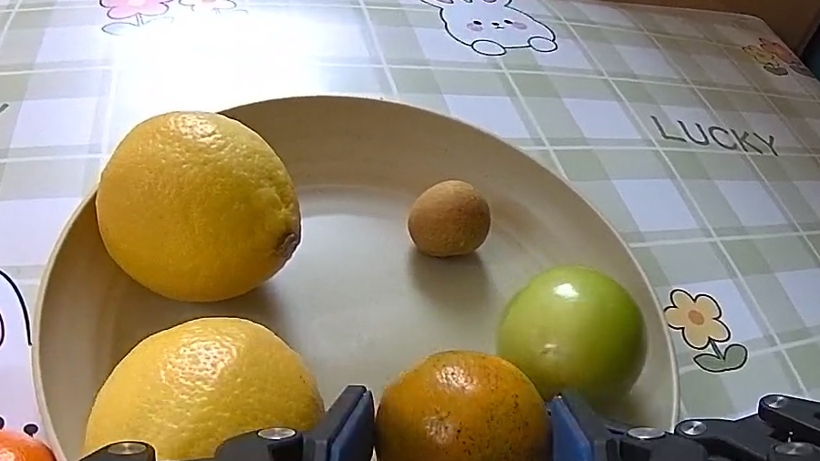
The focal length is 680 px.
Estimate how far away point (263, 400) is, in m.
0.139
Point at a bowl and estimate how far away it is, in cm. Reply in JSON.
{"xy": [358, 300], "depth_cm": 22.0}
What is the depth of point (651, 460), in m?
0.097
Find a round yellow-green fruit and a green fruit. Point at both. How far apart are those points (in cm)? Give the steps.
Round yellow-green fruit: pixel (195, 197), depth ≈ 17.2 cm
Green fruit: pixel (570, 328), depth ≈ 18.0 cm
Difference in the image plane ≈ 10.6 cm
Depth difference = 18.0 - 17.2 = 0.8 cm
Distance = sqrt(difference in the image plane^2 + depth difference^2) = sqrt(10.6^2 + 0.8^2) = 10.6 cm
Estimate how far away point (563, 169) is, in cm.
30.0
